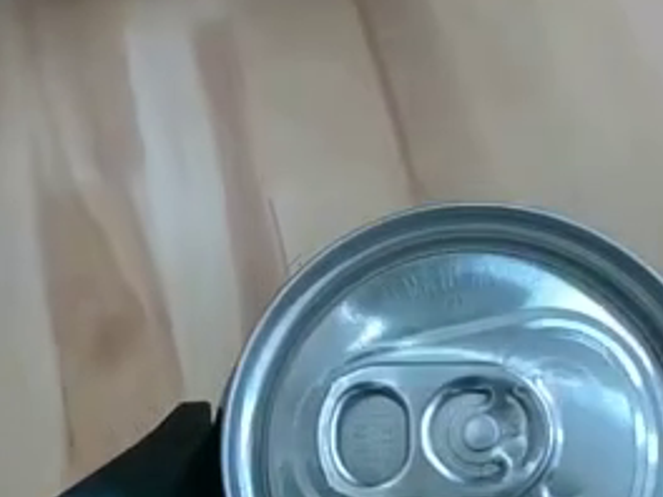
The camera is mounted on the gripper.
Where along the depth axis is the spot at pixel 342,412, counting from the camera? Reply in plain English. Answer: The depth is 0.090 meters.
So how far is the spot at pixel 551,3 from the spot at pixel 521,390? Reply in plain English. Answer: About 0.301 meters.
At what distance from the camera does the spot at pixel 551,3 appear? Reply in plain English. Answer: Somewhere near 0.354 meters.
Depth of the spot at pixel 460,136 from the viewer? Reply in plain English. Answer: Looks like 0.325 meters.
How far is the spot at pixel 48,488 from where the picture was taken? Reply in plain English. Answer: Roughly 0.273 meters from the viewpoint.
Measure how far the spot at pixel 460,136 and the spot at pixel 48,488 are from each other. Reply in plain English. Answer: That's roughly 0.197 meters.
